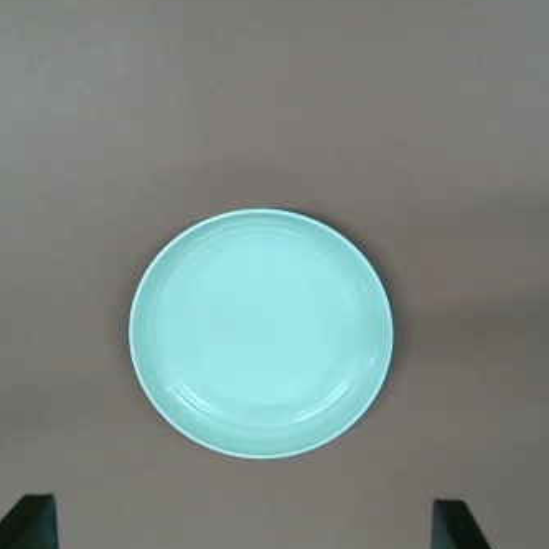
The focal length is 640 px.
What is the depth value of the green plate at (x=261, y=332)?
50 cm
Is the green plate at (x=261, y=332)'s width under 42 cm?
yes
